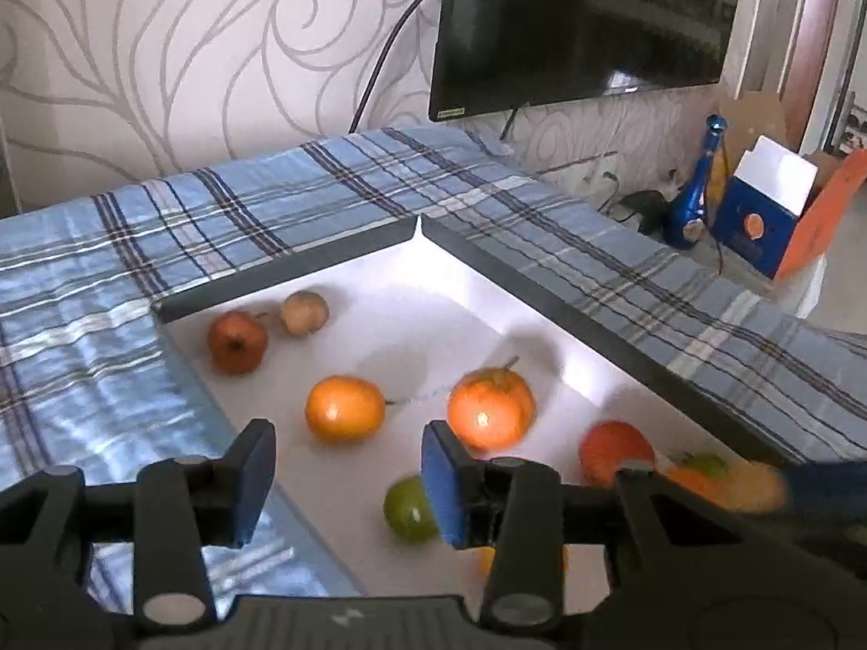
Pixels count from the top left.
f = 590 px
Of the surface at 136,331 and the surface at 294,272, the surface at 294,272 is higher.
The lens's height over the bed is nine inches.
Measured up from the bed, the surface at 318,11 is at four inches.
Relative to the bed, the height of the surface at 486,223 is zero inches.
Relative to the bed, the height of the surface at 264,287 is one inch.
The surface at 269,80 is one inch above the bed.
